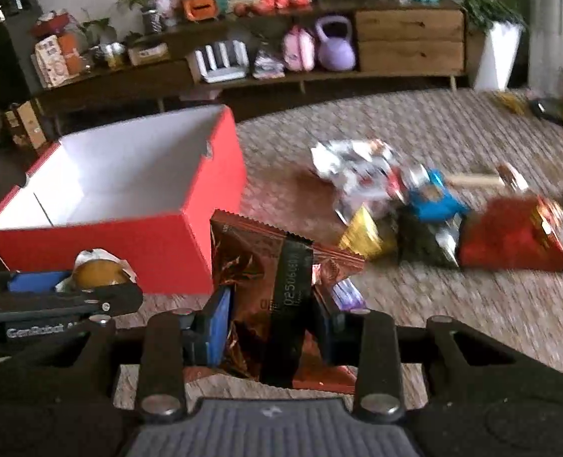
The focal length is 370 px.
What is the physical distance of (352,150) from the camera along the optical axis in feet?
1.46

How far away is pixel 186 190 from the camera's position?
1.679 ft

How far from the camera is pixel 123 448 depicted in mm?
47

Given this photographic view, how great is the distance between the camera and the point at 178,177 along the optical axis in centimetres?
51.7

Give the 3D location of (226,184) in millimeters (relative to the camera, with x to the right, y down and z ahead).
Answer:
(-62, -49, 418)

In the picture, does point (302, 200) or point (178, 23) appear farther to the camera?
point (178, 23)

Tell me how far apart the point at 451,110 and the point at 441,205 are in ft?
0.99

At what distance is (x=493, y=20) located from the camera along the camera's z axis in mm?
1293

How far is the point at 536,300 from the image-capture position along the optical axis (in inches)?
11.41

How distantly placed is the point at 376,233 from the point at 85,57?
2.35m

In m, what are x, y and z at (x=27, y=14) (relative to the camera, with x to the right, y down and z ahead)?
(-1.697, -1.402, 1.766)

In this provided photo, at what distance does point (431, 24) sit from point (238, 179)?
56.87 inches

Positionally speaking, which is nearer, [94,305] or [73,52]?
[94,305]

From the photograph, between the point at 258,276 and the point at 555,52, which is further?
the point at 555,52

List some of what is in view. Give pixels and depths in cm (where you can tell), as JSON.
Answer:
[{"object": "red bag", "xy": [510, 242], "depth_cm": 29.7}, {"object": "shiny brown-red snack bag", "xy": [270, 267], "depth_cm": 13.5}, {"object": "sideboard", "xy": [409, 56], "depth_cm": 152.8}, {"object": "box", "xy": [99, 242]}, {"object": "lace-patterned tablecloth", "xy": [525, 322]}]

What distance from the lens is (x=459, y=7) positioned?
4.402 ft

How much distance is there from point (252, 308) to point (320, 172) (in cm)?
33.0

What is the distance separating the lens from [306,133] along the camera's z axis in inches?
23.02
